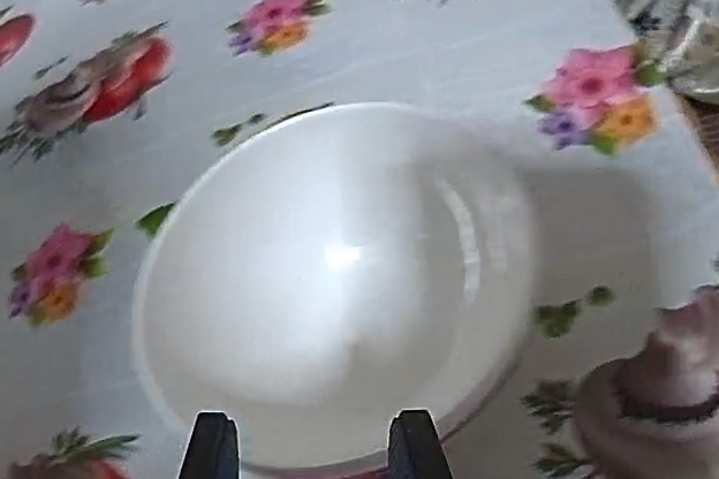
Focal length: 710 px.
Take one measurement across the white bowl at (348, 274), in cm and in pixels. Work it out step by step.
Actual size ~ 11.0 cm
Opposite edges: (145, 383), (528, 197)
Size in pixels = sqrt((528 - 145)**2 + (383 - 197)**2) = 426 px
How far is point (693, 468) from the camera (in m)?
0.170
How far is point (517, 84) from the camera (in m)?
0.269
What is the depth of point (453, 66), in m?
0.288
